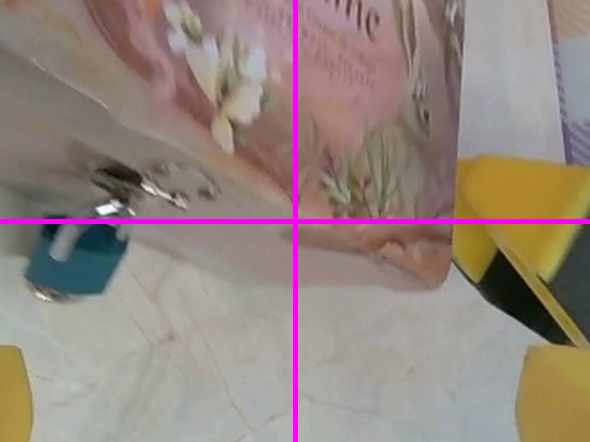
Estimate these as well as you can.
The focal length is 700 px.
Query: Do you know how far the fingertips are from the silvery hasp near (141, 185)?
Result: 3.8 in
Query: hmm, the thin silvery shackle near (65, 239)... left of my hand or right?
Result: Left
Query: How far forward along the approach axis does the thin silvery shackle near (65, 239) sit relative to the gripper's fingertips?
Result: 3.5 in
